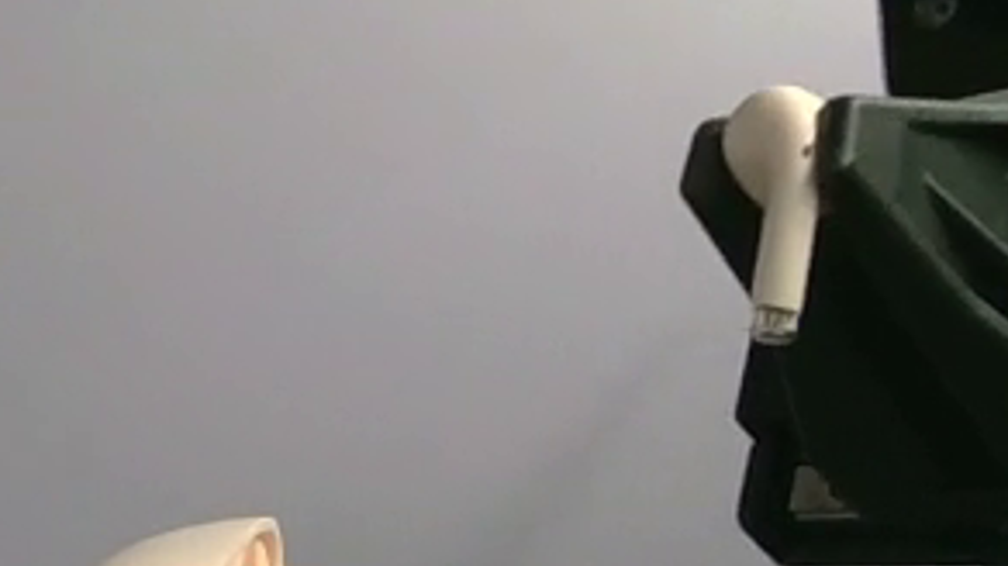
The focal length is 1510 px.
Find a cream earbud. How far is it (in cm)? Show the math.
Position in the image: (771, 125)
Endpoints: (764, 343), (772, 88)
Span in the image = √((772 − 764)² + (343 − 88)²) = 255 px
True span ≈ 3.2 cm
Depth = focal length × true span ÷ span in the image = 1510 × 3.2 ÷ 255 = 18.9 cm
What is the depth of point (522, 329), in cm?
68.9
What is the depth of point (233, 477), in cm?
69.5
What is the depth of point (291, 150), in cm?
70.7
